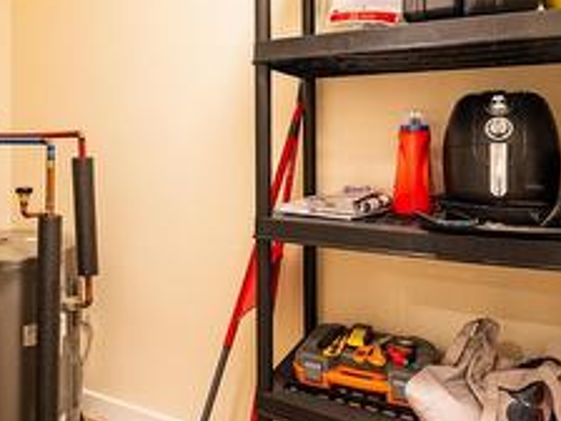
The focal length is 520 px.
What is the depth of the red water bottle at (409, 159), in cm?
126.1
